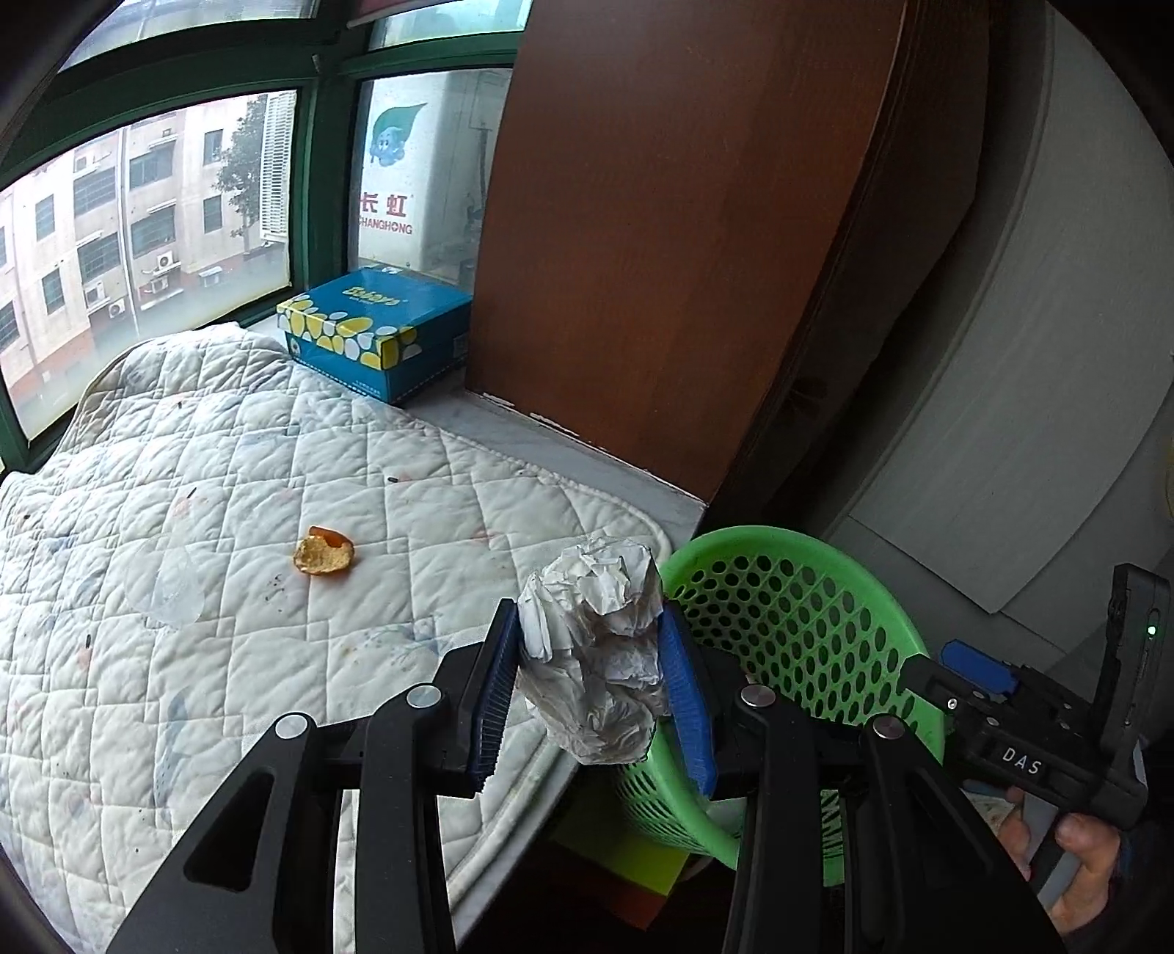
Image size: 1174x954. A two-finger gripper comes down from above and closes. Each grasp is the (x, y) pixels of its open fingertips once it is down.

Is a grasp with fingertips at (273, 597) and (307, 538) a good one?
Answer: No

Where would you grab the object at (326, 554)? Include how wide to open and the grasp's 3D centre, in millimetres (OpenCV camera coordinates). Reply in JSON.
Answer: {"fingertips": [[288, 560], [364, 553]], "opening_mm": 64, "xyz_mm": [-196, 43, 298]}

